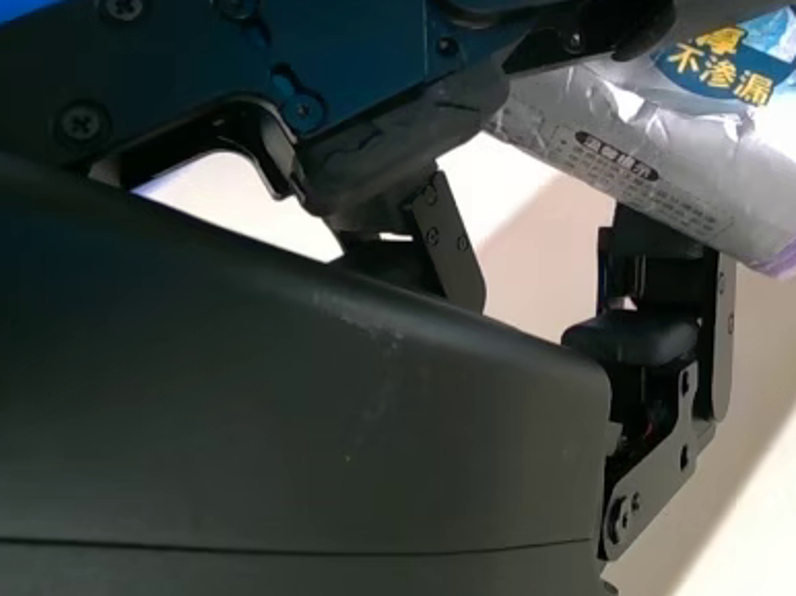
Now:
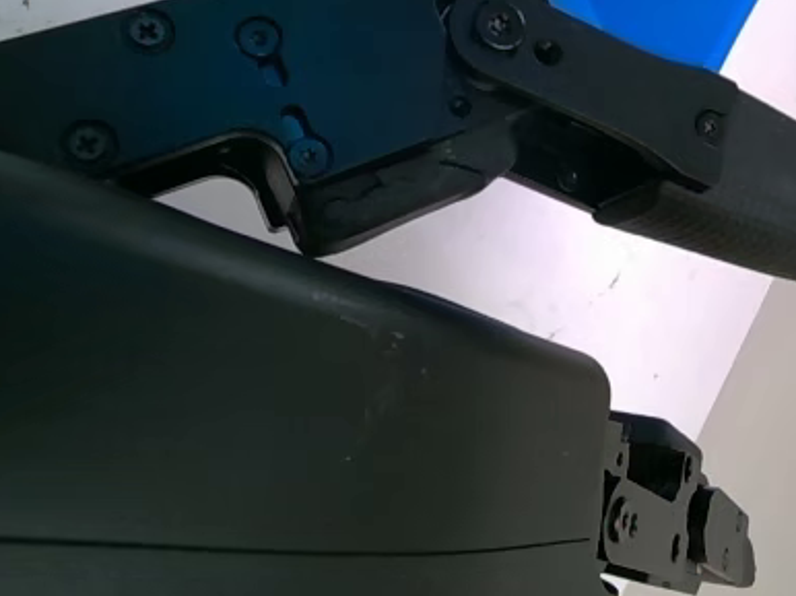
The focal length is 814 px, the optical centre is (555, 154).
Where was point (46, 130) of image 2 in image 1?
on the gripper
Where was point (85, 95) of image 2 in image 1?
on the gripper
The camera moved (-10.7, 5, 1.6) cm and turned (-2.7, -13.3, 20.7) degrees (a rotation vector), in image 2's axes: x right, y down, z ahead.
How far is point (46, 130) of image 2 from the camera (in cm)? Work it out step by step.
Match in image 1: it moves with the camera, so can't triangulate
Estimated depth ≈ 6.7 cm
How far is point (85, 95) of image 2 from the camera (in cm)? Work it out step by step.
Match in image 1: it moves with the camera, so can't triangulate
Estimated depth ≈ 6.8 cm
